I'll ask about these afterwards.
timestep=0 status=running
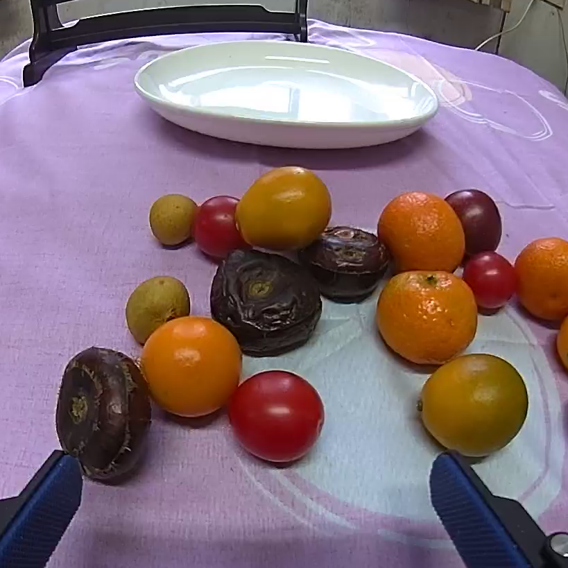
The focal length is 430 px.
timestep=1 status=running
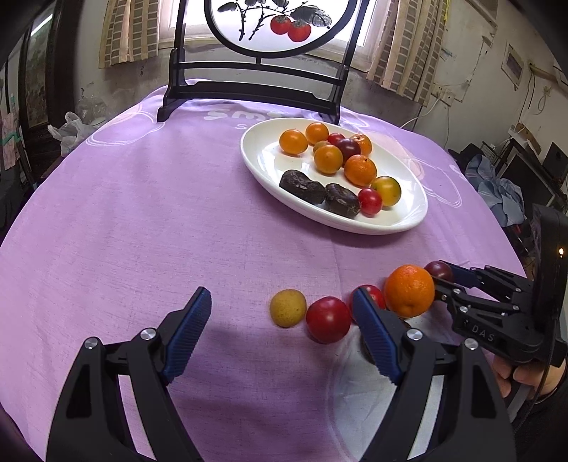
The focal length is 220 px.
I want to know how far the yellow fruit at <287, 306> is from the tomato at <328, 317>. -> I get 28 millimetres.
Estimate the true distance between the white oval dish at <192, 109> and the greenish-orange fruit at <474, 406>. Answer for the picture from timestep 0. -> approx 231 millimetres
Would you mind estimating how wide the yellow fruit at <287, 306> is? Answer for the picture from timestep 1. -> I'd say 25 millimetres.
